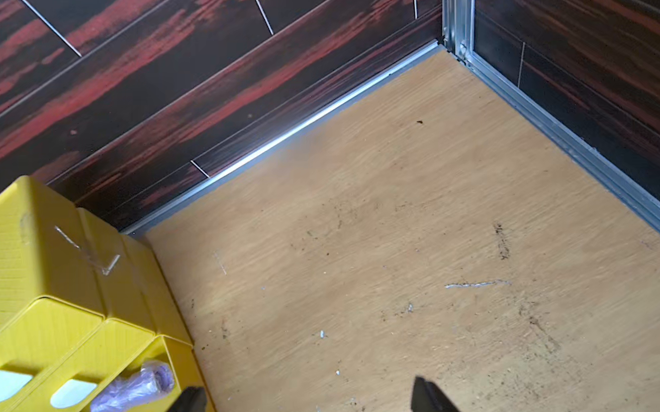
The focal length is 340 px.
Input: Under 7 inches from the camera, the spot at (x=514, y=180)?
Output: No
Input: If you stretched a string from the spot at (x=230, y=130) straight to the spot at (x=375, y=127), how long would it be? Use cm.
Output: 24.9 centimetres
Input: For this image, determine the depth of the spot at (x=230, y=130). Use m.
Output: 0.581 metres
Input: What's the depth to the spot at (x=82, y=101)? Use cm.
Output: 43.9 centimetres
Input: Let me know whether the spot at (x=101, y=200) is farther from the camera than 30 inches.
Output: No
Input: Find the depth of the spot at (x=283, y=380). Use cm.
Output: 40.1 centimetres
